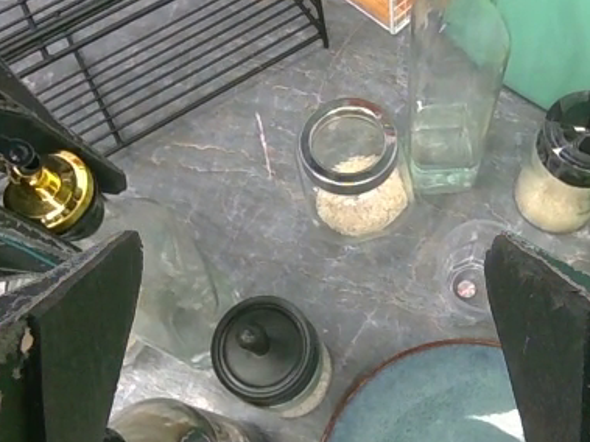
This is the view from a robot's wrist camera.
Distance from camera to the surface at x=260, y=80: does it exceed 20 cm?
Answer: yes
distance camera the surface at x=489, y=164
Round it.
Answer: 20 in
